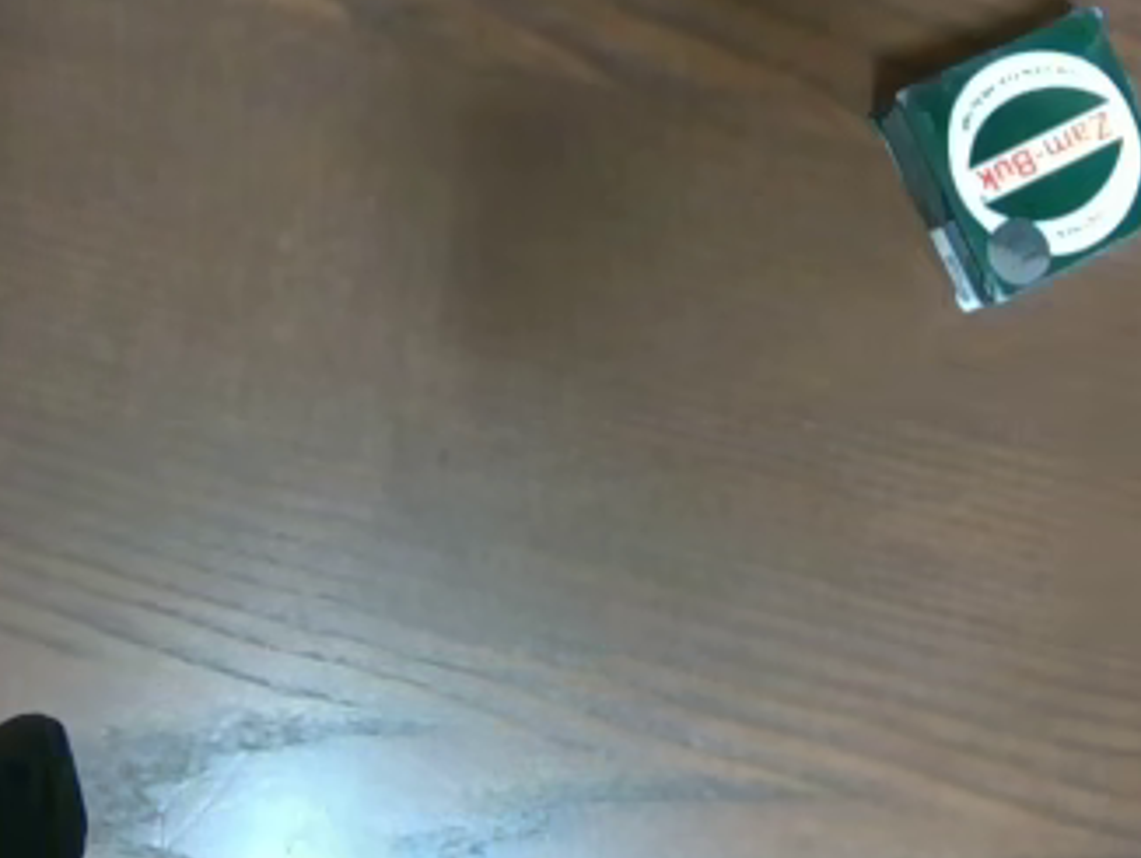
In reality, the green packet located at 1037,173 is 2.5 inches wide.
